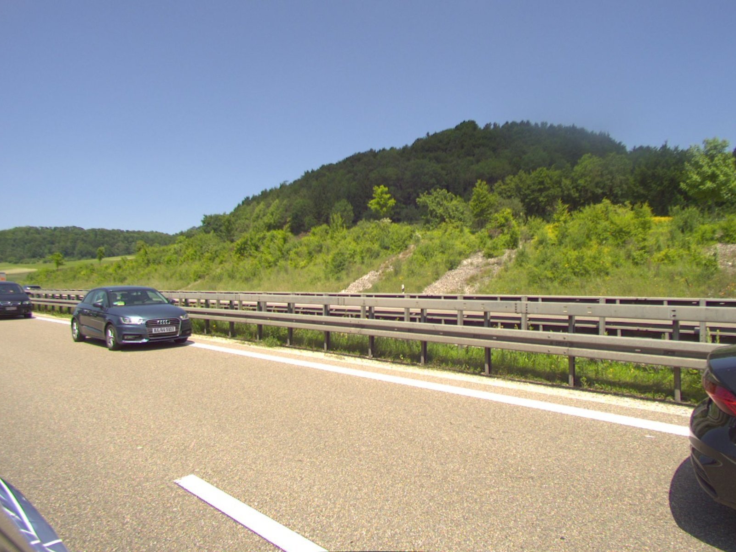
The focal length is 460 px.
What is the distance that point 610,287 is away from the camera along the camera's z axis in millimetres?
26921

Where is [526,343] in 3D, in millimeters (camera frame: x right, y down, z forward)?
(2304, 958, 6633)

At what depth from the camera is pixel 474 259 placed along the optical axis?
130ft

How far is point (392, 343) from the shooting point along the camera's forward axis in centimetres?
912

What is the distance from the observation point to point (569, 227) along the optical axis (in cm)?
3493

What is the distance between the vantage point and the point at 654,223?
3346 centimetres

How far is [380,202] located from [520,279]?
25.8 meters

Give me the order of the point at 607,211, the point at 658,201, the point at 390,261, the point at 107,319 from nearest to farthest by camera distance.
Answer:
the point at 107,319 → the point at 607,211 → the point at 390,261 → the point at 658,201

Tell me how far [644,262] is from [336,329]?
85.1ft

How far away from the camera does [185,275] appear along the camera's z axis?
65.5m

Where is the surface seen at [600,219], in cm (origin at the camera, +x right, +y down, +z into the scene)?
(1790, -423, 3495)

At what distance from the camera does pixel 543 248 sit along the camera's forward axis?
35.4 metres

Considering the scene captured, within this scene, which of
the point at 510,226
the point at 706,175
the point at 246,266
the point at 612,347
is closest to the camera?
the point at 612,347

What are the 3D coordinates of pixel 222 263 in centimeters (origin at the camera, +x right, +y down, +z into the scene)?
(-2165, -187, 6908)

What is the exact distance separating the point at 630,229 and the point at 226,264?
5413cm

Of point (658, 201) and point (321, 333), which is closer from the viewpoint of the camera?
point (321, 333)

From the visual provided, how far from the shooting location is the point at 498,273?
33.4 meters

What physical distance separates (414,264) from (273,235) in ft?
98.5

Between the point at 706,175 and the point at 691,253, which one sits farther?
the point at 706,175

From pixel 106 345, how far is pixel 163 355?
1962 mm

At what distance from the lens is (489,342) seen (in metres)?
7.00

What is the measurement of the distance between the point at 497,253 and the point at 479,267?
75.0 inches

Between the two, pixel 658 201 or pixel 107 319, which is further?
pixel 658 201
